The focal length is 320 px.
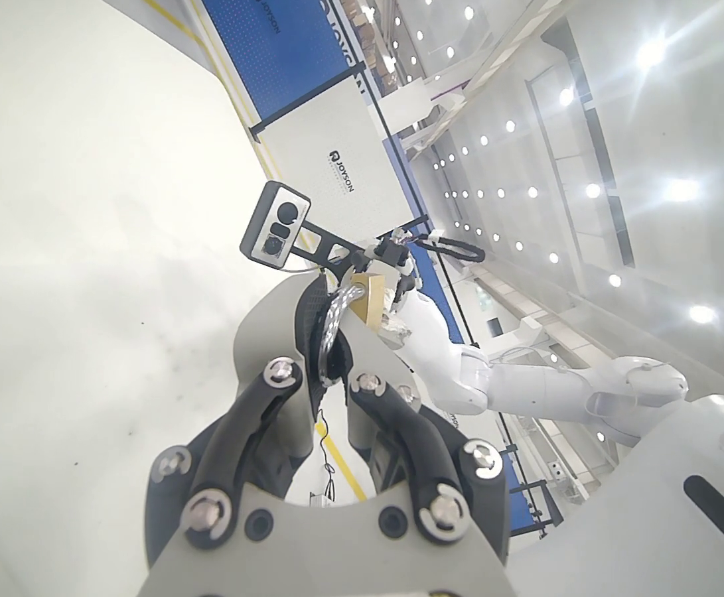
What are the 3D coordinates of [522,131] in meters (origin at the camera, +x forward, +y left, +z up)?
(5.532, -2.739, 2.845)

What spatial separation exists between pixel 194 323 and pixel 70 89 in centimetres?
24.2

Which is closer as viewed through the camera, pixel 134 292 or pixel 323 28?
pixel 134 292

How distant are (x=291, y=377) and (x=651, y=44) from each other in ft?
16.837

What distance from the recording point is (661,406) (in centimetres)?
47.1

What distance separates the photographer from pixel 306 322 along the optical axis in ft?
0.351

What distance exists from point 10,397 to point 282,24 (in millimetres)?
3455

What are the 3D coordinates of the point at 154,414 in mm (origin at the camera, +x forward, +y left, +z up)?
(226, 158, -88)

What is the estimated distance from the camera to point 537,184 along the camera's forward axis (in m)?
5.657

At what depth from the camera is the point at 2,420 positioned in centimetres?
13.7

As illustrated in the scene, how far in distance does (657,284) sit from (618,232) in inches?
34.49

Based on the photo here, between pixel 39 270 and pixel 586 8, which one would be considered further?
pixel 586 8

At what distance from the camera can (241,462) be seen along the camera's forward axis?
2.67 inches

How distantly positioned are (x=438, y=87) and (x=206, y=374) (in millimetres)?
6527

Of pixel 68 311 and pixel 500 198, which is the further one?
pixel 500 198

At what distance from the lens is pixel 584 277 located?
5461 millimetres

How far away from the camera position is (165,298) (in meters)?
0.282

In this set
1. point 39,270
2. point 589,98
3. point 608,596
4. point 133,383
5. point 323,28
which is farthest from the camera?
point 589,98

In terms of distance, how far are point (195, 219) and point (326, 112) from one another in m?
2.814

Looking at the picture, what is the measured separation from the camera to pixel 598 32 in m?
3.671

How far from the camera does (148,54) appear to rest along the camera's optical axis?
408 millimetres

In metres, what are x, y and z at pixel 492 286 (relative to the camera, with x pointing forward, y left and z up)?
(6.871, -2.753, 0.257)

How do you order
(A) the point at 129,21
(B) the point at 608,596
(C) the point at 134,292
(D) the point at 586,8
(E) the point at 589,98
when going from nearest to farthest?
(C) the point at 134,292
(B) the point at 608,596
(A) the point at 129,21
(D) the point at 586,8
(E) the point at 589,98
